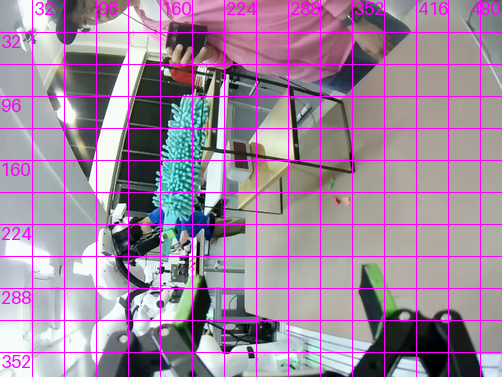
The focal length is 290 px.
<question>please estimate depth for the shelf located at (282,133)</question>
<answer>The camera's distance to the shelf located at (282,133) comes out to 64.0 cm.</answer>
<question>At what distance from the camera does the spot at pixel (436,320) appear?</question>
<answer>Measured from the camera, the spot at pixel (436,320) is 8.0 cm away.</answer>
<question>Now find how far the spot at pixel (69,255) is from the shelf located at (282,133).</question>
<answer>Between the shelf located at (282,133) and the spot at pixel (69,255), the distance is 367.1 cm.</answer>
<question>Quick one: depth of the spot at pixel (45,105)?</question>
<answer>The spot at pixel (45,105) sits 207.2 cm from the camera.</answer>
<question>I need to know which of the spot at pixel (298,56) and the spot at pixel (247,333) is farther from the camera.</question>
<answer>Ranking the spot at pixel (298,56) and the spot at pixel (247,333) by depth, the farther comes out as the spot at pixel (247,333).</answer>
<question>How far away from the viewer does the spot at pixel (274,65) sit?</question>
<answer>The estimated depth of the spot at pixel (274,65) from the camera is 75.4 cm.</answer>
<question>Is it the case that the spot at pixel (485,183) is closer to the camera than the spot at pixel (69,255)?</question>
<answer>yes</answer>
